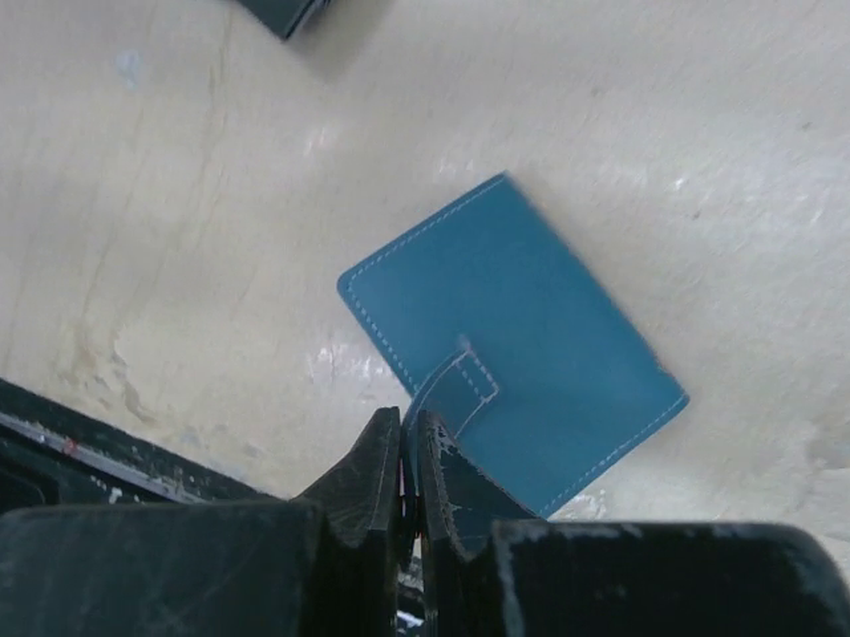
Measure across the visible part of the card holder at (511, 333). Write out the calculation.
Actual size ≈ 10.4 cm
Opposite edges: (412, 229), (603, 470)
Apparent size = √((603 - 412)² + (470 - 229)²) = 308 px
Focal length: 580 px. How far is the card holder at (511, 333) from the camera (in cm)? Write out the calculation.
Distance = focal length · actual size / apparent size = 580 · 10.4 / 308 = 19.6 cm
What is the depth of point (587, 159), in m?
0.208
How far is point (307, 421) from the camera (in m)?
0.265
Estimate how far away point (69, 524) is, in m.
0.033
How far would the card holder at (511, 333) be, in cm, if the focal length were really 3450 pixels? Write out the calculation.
Distance = focal length · actual size / apparent size = 3450 · 10.4 / 308 = 116.5 cm
